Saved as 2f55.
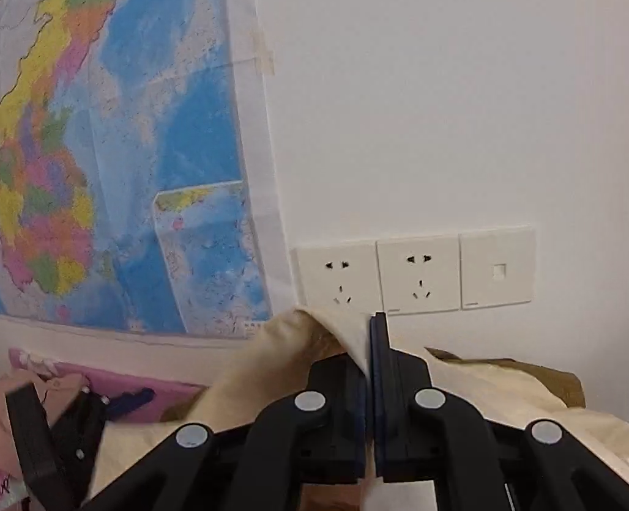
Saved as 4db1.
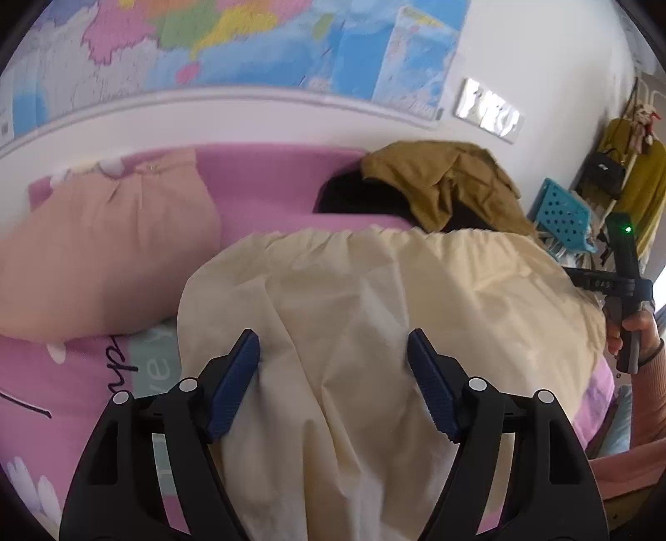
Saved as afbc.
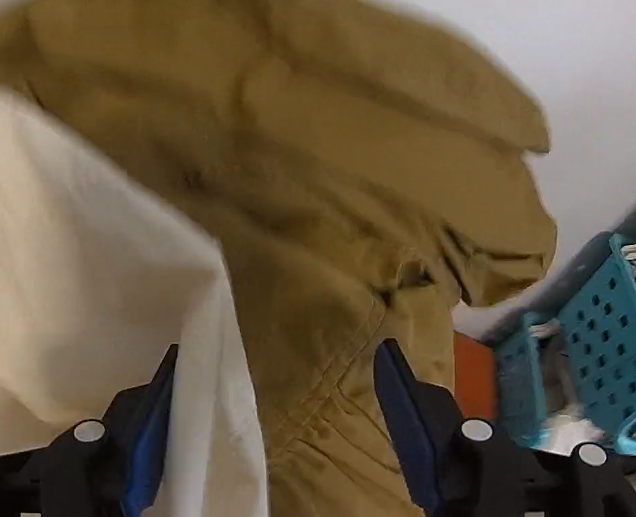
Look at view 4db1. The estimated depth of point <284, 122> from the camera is 0.336 meters.
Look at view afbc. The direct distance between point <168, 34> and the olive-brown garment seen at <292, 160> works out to 0.099 meters.
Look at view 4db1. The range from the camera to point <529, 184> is 0.623 meters.
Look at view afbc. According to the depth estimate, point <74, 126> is 0.177 meters from the camera.
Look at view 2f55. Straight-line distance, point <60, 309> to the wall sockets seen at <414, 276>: 0.579 meters.
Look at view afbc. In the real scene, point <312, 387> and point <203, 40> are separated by 0.182 meters, point to point.
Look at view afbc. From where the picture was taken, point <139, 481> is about 0.063 meters away.
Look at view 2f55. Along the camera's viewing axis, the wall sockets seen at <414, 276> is 0.373 meters out.
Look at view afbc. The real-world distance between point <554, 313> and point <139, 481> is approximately 0.729 meters.
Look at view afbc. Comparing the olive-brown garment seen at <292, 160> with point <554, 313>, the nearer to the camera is the olive-brown garment seen at <292, 160>.
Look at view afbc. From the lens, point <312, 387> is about 0.167 meters away.
